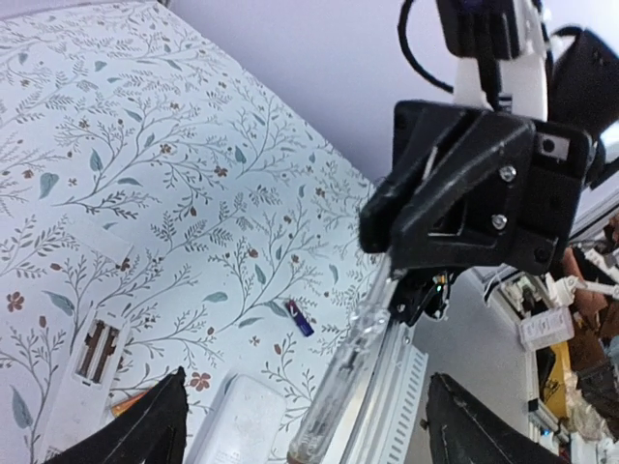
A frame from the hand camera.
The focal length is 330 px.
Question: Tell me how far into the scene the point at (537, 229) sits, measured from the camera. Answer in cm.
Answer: About 12.4 centimetres

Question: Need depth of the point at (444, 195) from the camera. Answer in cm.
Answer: About 9.5 centimetres

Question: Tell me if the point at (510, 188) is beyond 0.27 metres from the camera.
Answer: No

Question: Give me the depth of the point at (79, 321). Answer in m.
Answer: About 0.213 metres

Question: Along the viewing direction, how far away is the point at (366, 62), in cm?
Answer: About 55.6 centimetres

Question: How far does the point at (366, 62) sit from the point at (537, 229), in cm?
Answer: About 53.0 centimetres

